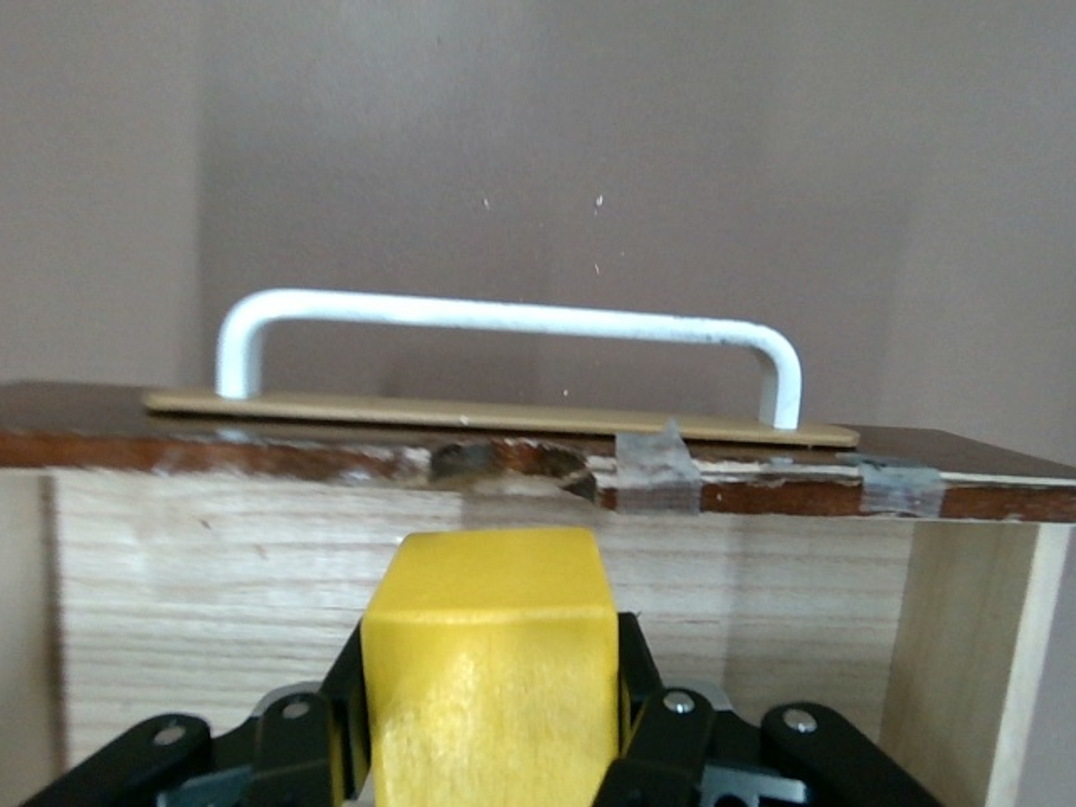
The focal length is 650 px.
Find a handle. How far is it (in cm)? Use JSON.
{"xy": [505, 320], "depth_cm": 17.8}
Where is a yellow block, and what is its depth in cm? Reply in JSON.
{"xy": [488, 664], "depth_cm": 12.2}
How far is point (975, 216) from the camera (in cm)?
33.4
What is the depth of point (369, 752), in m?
0.134
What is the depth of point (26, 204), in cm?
30.0
